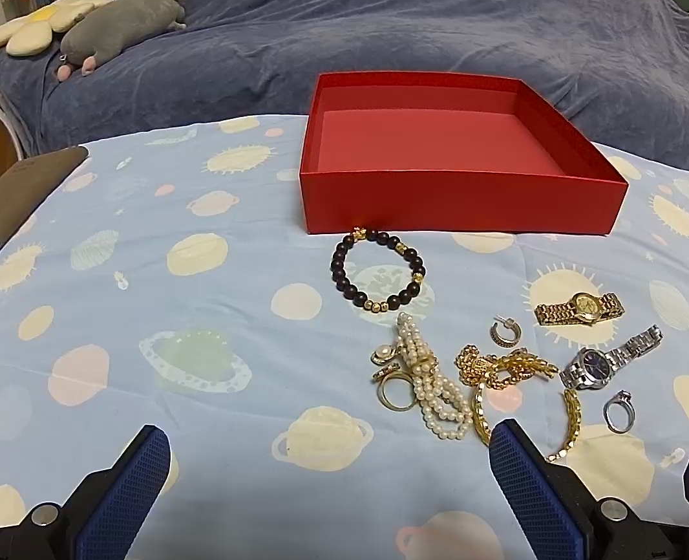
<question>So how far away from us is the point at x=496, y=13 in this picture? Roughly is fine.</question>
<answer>Around 91cm.</answer>
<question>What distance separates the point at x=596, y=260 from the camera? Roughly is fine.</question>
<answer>25cm, roughly.</answer>
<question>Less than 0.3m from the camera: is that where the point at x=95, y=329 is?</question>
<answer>yes</answer>
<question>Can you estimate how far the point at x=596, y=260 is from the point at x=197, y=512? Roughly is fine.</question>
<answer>roughly 30cm</answer>
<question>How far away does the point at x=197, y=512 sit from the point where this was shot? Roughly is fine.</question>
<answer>The depth is 15cm.</answer>
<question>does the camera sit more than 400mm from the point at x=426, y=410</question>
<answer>no</answer>
